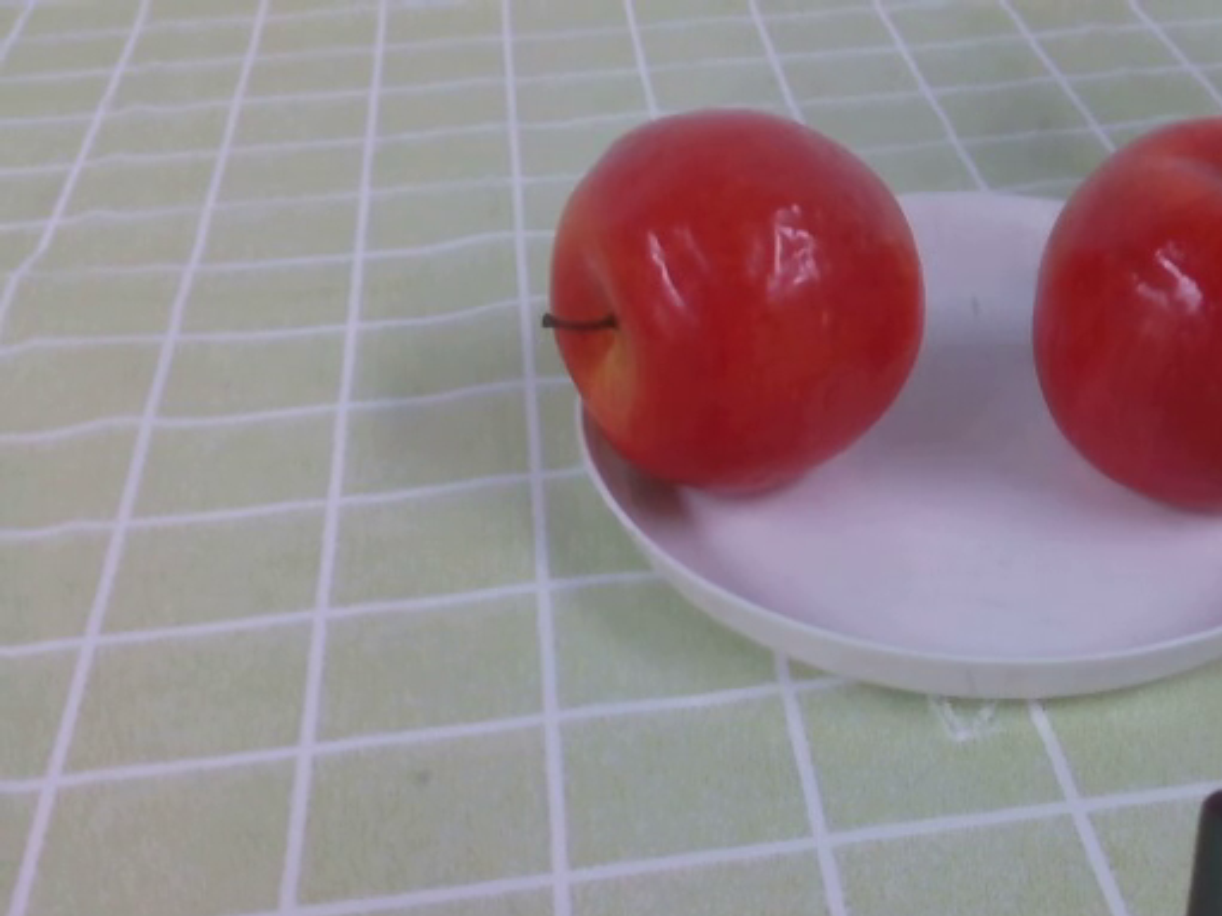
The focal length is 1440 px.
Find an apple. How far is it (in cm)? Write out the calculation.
Position in the image: (735, 316)
Opposite edges: (650, 123), (819, 461)
Apparent size = sqrt((819 - 650)**2 + (461 - 123)**2) = 378 px
Real size ~ 7.8 cm
Distance from the camera = focal length * real size / apparent size = 1440 * 7.8 / 378 = 29.7 cm
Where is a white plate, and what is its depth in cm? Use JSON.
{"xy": [960, 560], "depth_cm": 31.8}
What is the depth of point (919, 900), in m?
0.26
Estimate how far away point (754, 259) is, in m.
0.28
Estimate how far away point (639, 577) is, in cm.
32.0
